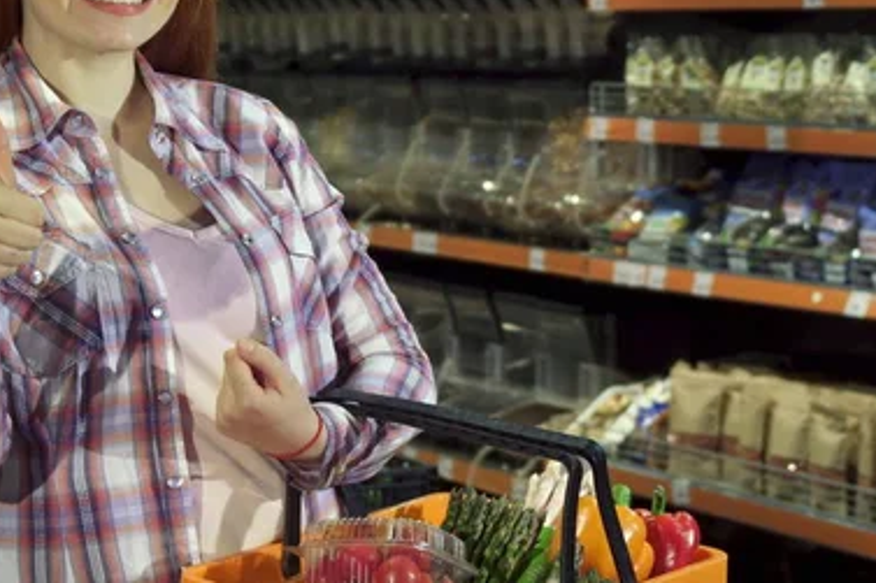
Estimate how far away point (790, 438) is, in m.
4.38
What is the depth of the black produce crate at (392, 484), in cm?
310.0
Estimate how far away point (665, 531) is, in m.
1.75
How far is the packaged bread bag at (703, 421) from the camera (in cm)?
456.2
